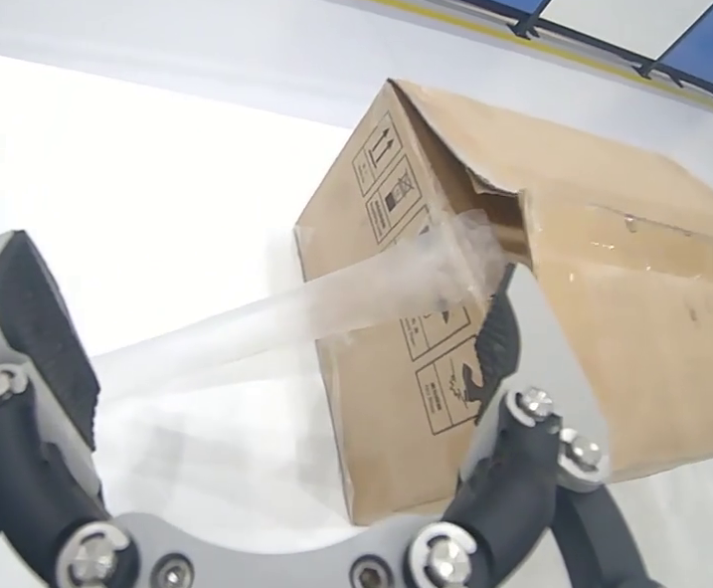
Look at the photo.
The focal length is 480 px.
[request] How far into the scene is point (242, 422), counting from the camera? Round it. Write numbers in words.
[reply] thirty-one centimetres
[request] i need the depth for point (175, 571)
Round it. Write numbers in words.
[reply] six centimetres
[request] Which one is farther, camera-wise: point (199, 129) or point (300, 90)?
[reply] point (300, 90)
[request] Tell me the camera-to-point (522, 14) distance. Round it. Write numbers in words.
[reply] two hundred seventy-two centimetres
